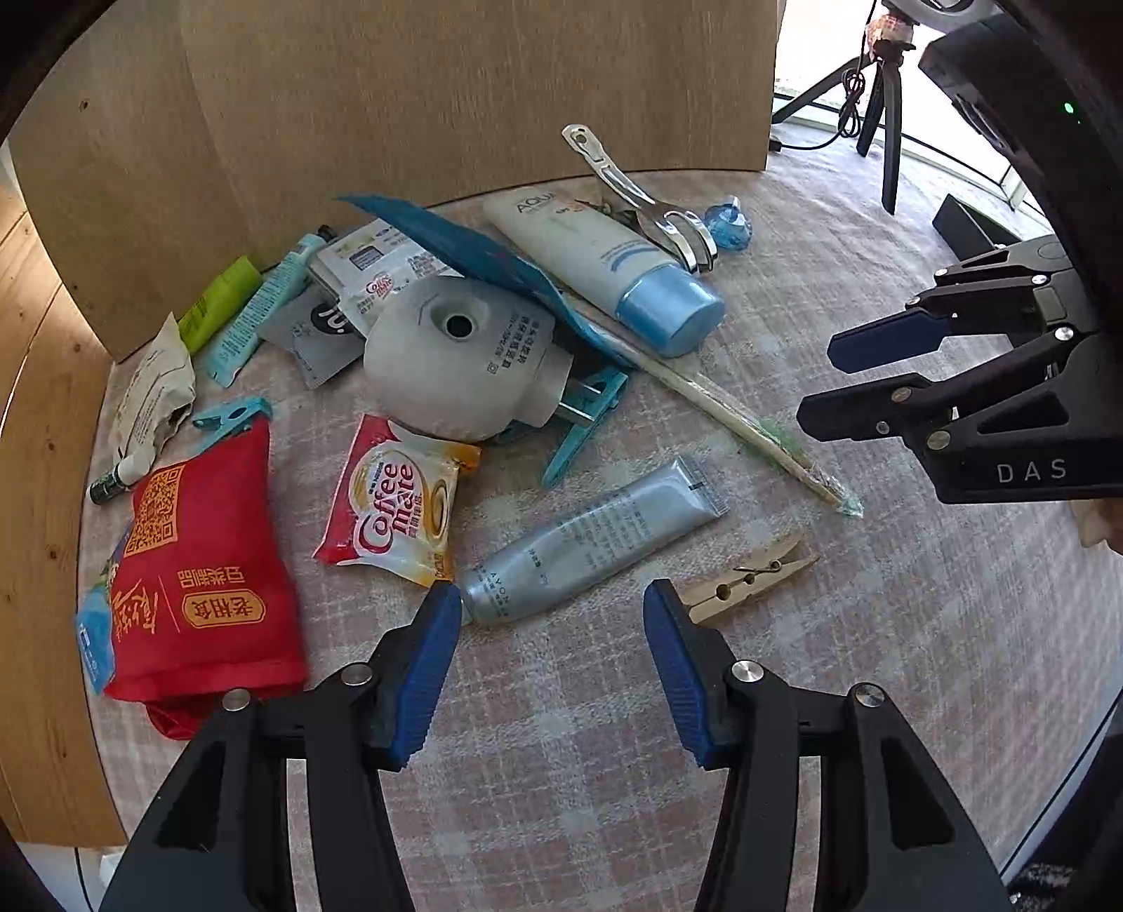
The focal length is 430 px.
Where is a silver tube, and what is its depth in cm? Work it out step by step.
Position in the image: (555, 562)
Edge pixels: (570, 514), (603, 580)
Apparent size = √((603 - 570)² + (580 - 514)²) = 74 px
True size ≈ 2.5 cm
Distance = focal length × true size / apparent size = 430 × 2.5 / 74 = 14.5 cm
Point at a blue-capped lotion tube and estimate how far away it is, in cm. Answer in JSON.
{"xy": [614, 267], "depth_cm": 16.4}
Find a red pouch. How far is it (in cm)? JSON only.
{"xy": [201, 590], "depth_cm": 10.7}
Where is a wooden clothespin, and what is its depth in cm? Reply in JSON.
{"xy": [754, 574], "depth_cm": 13.3}
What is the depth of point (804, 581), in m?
0.141
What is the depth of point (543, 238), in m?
0.181
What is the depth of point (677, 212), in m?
0.172
